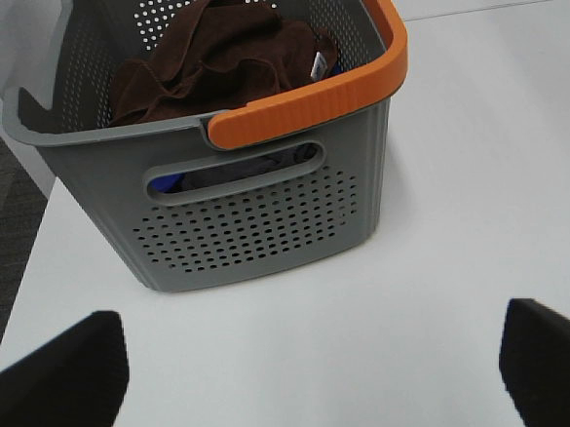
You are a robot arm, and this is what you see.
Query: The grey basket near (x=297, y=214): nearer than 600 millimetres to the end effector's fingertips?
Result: yes
